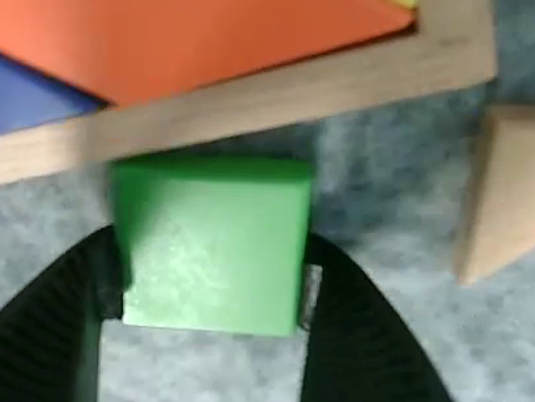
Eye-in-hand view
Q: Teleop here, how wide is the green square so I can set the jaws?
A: 34 millimetres.
